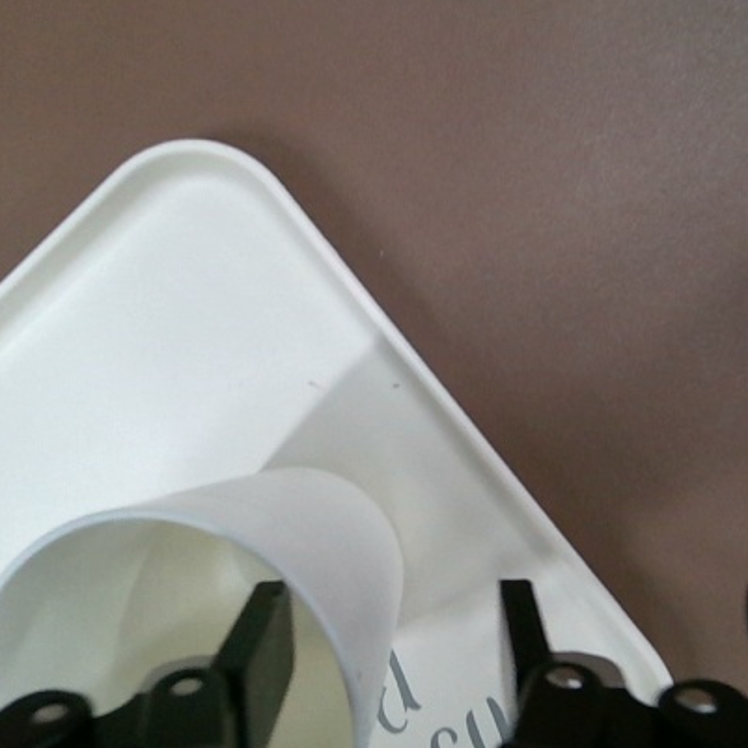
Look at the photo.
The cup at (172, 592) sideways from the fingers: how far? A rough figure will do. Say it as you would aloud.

Left: six centimetres.

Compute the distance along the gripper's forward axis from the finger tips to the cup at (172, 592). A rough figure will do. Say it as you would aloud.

Three centimetres.

